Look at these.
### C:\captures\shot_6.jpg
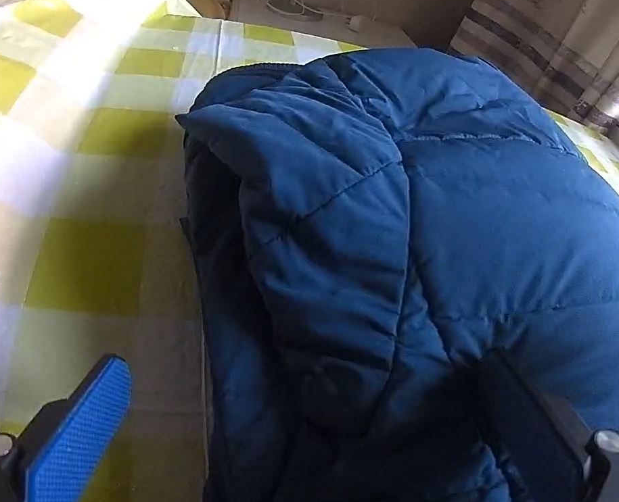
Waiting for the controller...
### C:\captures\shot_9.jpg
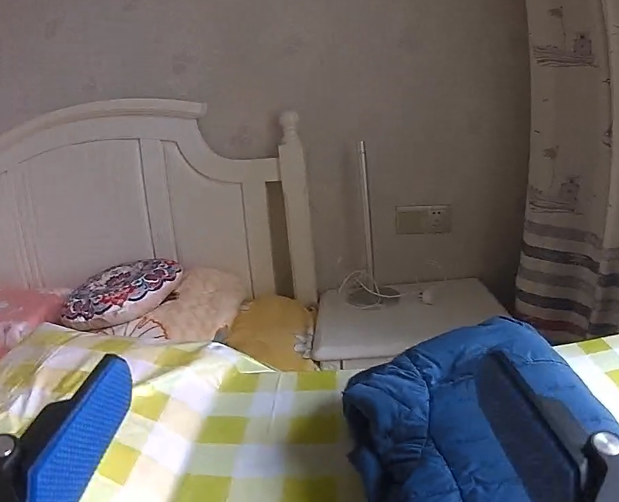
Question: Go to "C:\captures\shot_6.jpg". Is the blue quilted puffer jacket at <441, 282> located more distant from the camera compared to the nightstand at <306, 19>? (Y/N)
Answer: N

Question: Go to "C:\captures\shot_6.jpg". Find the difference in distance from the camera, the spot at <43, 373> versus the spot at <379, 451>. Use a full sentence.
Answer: Seen from the camera, the spot at <43, 373> lies further off than the spot at <379, 451> by about 1.9 inches.

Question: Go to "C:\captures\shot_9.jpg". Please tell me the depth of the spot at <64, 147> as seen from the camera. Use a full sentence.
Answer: The spot at <64, 147> has a depth from the camera of 49.6 inches.

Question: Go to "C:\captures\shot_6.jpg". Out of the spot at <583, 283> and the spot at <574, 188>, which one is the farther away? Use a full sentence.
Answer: In terms of distance to the camera, between the spot at <583, 283> and the spot at <574, 188> the larger belongs to the spot at <574, 188>.

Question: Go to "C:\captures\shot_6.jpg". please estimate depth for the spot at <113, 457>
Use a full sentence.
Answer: From where the picture was taken, the spot at <113, 457> is about 5.4 inches away.

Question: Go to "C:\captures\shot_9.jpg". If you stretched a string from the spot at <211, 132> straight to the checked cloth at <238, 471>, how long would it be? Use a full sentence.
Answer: The real-world distance between the spot at <211, 132> and the checked cloth at <238, 471> is approximately 42.5 inches.

